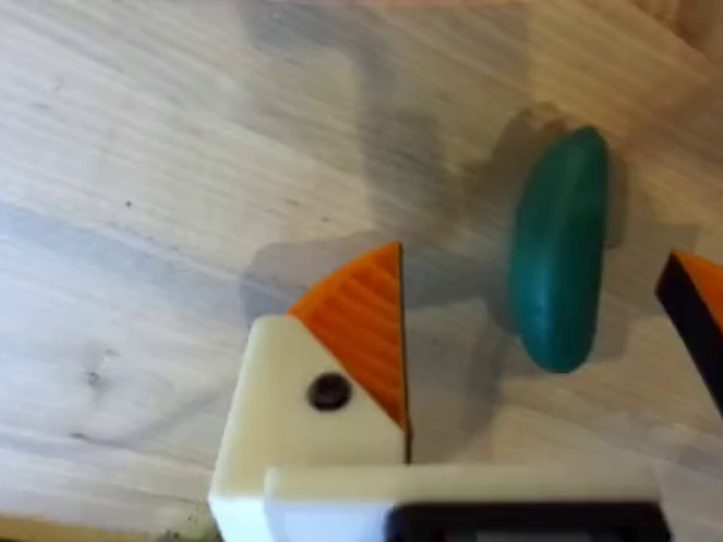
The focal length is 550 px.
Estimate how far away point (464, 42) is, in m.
0.19
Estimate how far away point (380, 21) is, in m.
0.18
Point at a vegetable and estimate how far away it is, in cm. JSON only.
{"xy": [559, 247], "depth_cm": 18.5}
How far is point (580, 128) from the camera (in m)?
0.19
